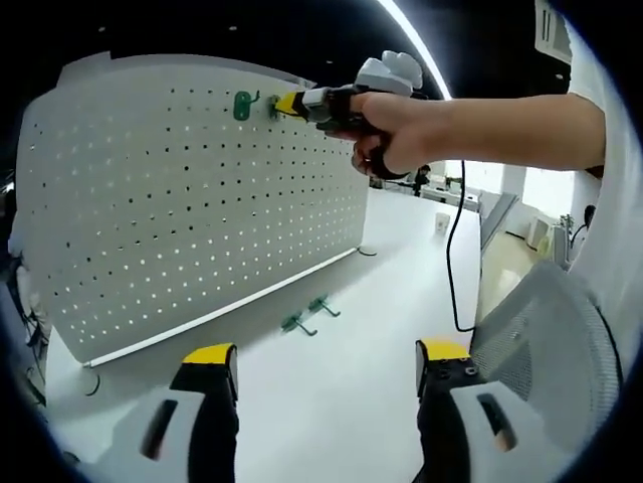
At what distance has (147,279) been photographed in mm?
201

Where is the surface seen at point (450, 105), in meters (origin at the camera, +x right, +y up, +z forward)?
(0.107, 0.120, 0.127)

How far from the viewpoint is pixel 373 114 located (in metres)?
0.18

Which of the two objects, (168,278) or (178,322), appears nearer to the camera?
(168,278)

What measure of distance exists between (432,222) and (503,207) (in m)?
0.39

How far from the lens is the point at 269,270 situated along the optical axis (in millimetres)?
373

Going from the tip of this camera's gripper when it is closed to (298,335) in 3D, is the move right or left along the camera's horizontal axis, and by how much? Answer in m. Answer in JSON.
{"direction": "left", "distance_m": 0.036}

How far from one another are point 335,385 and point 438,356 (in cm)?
17.8

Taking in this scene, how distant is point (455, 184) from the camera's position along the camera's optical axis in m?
3.26

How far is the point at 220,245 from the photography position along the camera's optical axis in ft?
0.92

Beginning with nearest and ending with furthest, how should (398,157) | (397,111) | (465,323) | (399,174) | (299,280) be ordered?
(397,111) < (398,157) < (399,174) < (465,323) < (299,280)

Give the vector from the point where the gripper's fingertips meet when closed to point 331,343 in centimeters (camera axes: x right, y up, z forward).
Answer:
(1.1, -8.9, 15.7)

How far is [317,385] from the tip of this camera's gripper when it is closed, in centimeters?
14.6

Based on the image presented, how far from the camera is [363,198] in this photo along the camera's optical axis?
55.1cm

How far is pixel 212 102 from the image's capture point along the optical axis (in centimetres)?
19.7

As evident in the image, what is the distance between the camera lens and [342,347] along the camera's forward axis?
275 mm

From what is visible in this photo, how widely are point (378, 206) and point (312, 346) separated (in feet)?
3.44

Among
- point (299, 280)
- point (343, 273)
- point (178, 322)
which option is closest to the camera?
point (178, 322)

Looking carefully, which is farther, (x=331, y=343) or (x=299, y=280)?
(x=299, y=280)

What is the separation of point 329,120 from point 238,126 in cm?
12.4

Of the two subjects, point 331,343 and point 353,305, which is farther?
point 353,305

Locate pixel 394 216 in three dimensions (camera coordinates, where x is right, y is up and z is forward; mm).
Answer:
(343, 145, 1008)

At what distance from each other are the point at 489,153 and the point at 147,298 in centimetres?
41.2

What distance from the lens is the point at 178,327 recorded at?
0.821 feet

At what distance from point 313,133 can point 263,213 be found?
0.570 feet

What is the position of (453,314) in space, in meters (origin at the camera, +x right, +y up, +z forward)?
(0.247, -0.131, 0.339)

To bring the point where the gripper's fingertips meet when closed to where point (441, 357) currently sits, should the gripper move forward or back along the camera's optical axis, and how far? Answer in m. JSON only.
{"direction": "back", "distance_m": 0.042}
